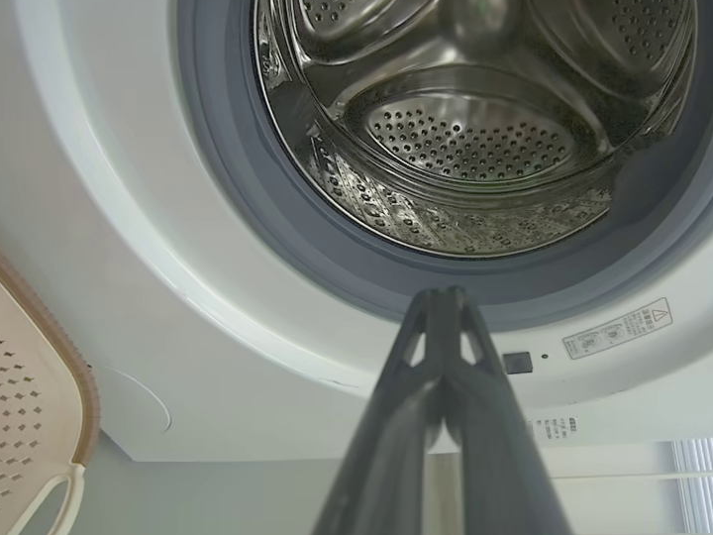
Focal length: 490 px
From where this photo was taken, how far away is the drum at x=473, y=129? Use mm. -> Roughly 690 mm.
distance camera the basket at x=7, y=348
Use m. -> Roughly 0.428 m.
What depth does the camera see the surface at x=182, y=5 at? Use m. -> Roughly 0.294 m.
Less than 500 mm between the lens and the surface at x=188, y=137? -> Yes.
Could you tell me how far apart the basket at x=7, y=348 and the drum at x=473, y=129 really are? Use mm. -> Roughly 575 mm.
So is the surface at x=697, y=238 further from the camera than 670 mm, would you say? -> No.
